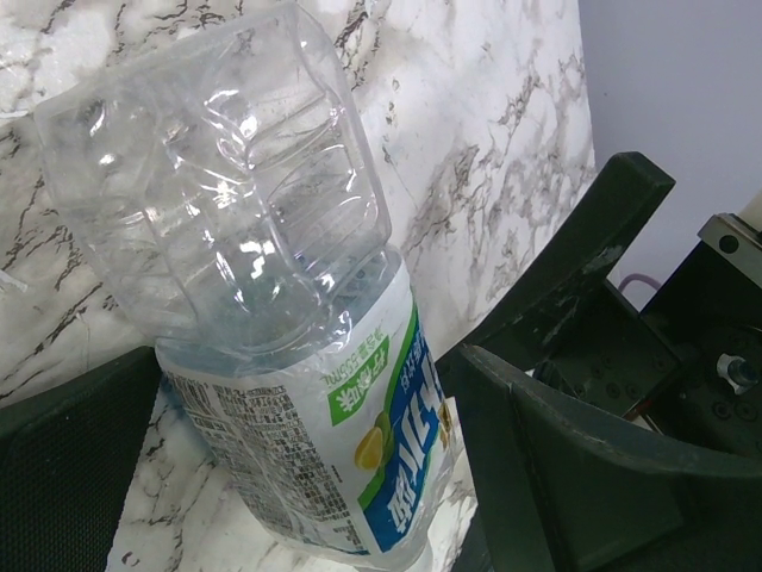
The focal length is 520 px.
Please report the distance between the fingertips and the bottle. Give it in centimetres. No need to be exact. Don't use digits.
three centimetres
